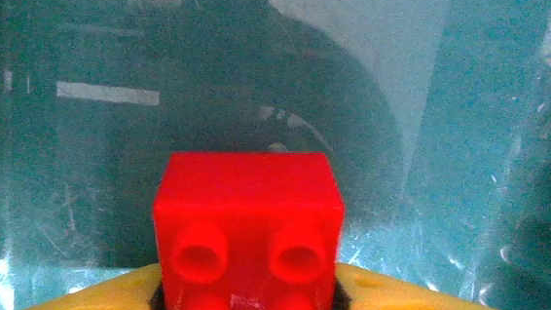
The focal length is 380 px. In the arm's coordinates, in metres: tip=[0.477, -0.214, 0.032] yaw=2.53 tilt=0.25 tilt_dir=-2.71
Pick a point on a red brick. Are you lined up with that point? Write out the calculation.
Red brick: at (249, 240)
Going straight down, the gripper lands at: (250, 280)
Gap right in the image: about -0.003 m
Gap up in the image: about 0.024 m
Image right, in the arm's axes = (cos(yaw), sin(yaw)) = (cos(2.53), sin(2.53)) = (-0.819, 0.574)
Image up, in the arm's axes = (-sin(yaw), cos(yaw)) = (-0.574, -0.819)
Move = gap right * image right + gap up * image up = -0.003 * (-0.819, 0.574) + 0.024 * (-0.574, -0.819) = (-0.011, -0.021) m
Target = tip + move = (0.477, -0.214) + (-0.011, -0.021) = (0.466, -0.235) m
Distance to move = sqrt((-0.011)^2 + (-0.021)^2) = 0.024 m
Lined up (within 0.02 m)? 0.024 >= 0.02, so no
